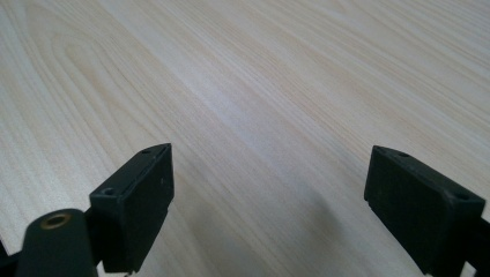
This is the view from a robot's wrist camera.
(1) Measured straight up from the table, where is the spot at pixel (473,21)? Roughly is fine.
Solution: It's 0 inches up.
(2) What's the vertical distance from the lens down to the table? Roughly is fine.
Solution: It's 5 inches up.
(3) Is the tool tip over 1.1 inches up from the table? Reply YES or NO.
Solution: NO
